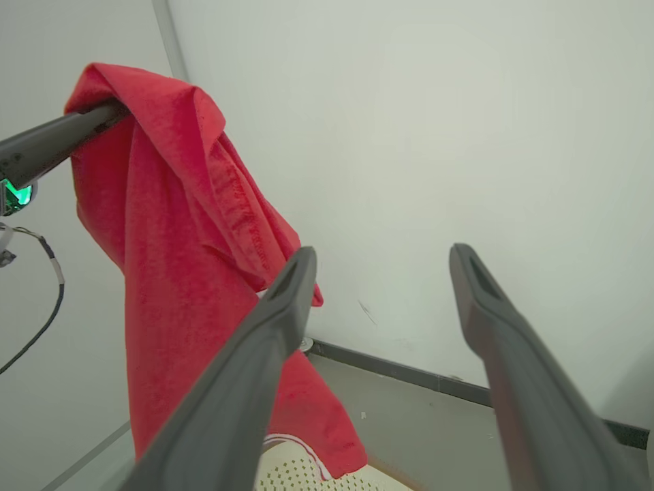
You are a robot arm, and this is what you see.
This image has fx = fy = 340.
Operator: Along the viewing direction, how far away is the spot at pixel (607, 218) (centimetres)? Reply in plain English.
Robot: Along the camera's viewing axis, the spot at pixel (607, 218) is 38.7 cm out.
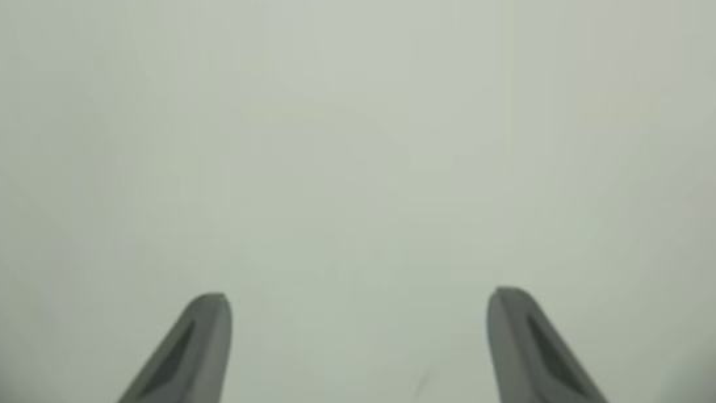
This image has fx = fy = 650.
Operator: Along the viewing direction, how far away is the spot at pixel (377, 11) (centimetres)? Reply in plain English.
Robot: Along the camera's viewing axis, the spot at pixel (377, 11) is 52.0 cm out.
